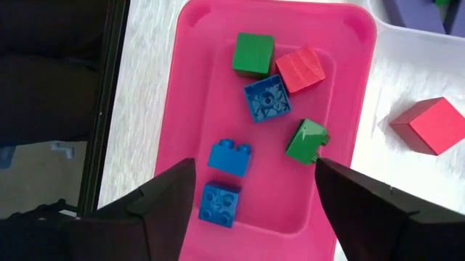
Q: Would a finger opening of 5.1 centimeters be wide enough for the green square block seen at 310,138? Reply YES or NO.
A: YES.
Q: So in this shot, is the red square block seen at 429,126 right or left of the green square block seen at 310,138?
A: Right.
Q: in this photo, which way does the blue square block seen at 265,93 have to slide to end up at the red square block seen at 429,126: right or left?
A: Right.
